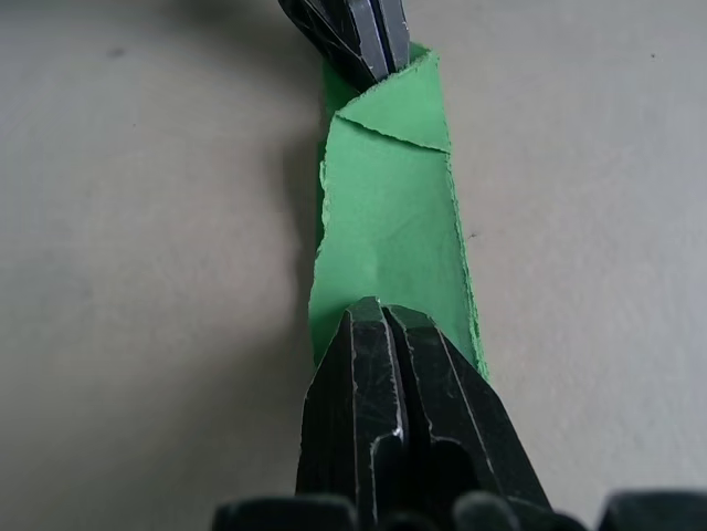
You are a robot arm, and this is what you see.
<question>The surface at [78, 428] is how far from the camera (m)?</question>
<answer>0.094 meters</answer>
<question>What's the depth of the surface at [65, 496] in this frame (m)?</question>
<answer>0.089 meters</answer>
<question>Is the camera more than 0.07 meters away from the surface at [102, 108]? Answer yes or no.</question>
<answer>yes</answer>
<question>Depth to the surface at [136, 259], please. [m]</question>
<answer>0.111 meters</answer>
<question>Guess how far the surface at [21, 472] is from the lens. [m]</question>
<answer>0.090 meters</answer>
